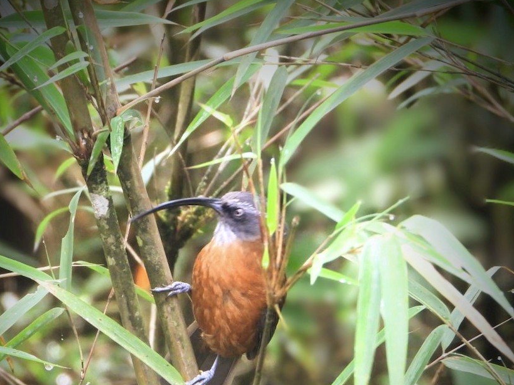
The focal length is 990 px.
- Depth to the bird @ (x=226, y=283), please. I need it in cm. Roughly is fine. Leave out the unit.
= 59
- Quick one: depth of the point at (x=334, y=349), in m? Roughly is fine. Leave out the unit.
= 0.75
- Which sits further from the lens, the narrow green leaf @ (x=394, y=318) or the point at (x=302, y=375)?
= point at (x=302, y=375)
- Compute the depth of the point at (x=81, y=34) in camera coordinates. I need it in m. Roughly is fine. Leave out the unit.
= 0.54
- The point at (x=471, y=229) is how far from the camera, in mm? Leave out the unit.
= 676
